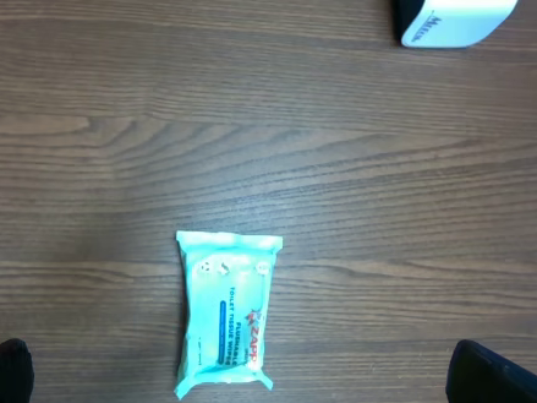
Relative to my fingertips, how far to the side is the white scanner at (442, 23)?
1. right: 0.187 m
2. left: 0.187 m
1.
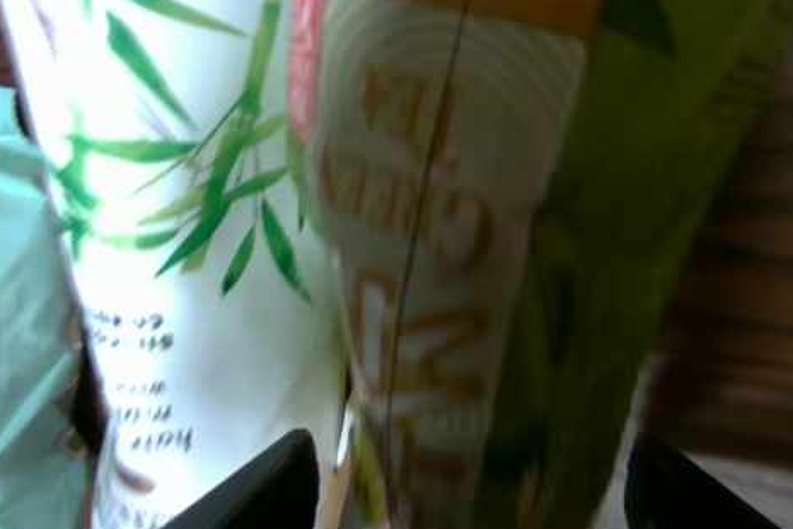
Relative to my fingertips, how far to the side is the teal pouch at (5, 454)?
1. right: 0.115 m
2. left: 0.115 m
2.
